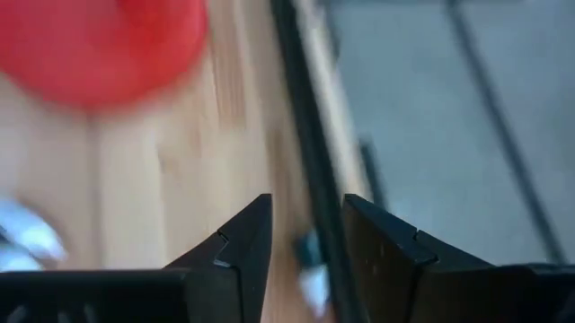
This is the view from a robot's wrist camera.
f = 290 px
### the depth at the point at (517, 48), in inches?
57.9 in

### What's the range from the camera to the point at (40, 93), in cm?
18.3 cm

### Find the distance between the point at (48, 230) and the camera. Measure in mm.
167 mm

